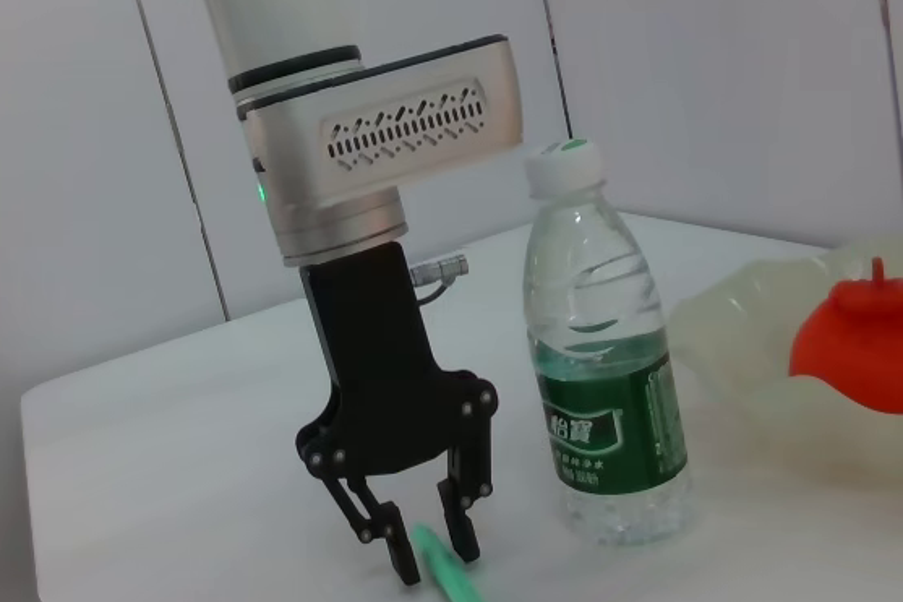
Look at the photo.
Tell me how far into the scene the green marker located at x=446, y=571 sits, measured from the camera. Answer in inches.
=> Its depth is about 16.7in.
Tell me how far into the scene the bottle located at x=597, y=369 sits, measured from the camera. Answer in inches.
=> Its depth is about 16.4in.
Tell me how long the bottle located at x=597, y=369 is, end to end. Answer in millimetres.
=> I make the bottle located at x=597, y=369 about 177mm.
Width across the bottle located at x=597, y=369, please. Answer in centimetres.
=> I'd put it at 5.9cm.
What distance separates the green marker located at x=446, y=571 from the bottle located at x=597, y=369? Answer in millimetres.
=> I'd say 109mm.
